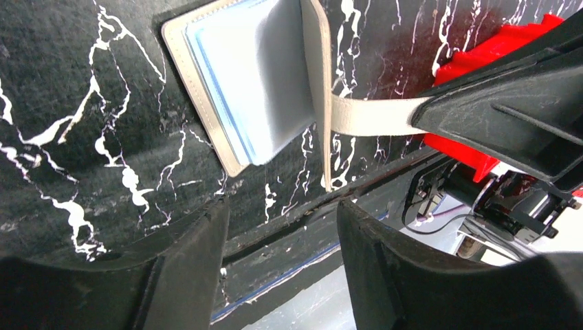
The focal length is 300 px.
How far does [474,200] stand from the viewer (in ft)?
1.418

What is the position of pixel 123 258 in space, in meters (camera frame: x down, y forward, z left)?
(0.022, 0.073, 0.040)

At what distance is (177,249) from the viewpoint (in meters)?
0.082

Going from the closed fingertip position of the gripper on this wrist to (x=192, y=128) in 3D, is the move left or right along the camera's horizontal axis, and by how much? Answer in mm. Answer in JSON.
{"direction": "left", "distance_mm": 55}

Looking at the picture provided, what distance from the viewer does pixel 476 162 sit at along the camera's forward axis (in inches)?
12.89

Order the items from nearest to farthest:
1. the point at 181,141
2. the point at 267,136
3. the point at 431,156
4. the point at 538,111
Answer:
the point at 538,111, the point at 181,141, the point at 267,136, the point at 431,156

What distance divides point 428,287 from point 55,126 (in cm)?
16.4

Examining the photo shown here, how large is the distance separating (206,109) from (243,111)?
0.96 inches

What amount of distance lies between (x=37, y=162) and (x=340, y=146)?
0.221m

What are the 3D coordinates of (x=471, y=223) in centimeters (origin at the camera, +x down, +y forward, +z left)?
(13.9, 73.0, -45.9)

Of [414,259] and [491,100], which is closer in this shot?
[414,259]

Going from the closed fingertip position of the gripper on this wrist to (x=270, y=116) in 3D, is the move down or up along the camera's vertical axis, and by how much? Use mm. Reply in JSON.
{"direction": "up", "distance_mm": 53}

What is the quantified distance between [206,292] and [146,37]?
12.0 centimetres

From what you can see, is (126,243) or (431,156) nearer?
(126,243)

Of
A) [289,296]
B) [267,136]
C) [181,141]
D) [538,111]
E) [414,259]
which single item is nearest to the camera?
[414,259]

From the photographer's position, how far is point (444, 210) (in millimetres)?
577

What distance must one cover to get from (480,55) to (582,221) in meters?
0.242

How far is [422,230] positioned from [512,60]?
18.69 inches

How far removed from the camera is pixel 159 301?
6.8 centimetres

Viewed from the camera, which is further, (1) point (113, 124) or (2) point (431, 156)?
(2) point (431, 156)

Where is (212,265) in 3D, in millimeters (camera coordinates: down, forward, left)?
(37, 114, 28)

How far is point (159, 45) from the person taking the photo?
147 millimetres

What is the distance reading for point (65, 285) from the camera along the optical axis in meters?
0.044

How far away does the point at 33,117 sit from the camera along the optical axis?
0.432ft

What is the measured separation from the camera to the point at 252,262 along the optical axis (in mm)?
294

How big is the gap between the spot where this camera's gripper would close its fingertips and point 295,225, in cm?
16.4

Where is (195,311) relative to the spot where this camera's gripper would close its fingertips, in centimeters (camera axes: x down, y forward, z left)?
(2.8, -5.5, 2.7)
